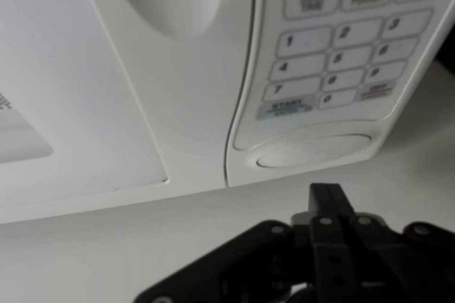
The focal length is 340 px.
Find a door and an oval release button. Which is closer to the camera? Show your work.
Door: pixel (179, 107), depth ~ 13.4 cm
Oval release button: pixel (316, 150), depth ~ 18.3 cm
Comparison: 13.4 < 18.3
Answer: door
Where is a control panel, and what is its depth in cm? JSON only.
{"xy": [329, 80], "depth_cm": 14.0}
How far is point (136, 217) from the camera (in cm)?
22.0
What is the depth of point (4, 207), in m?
0.179
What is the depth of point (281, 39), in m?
0.116
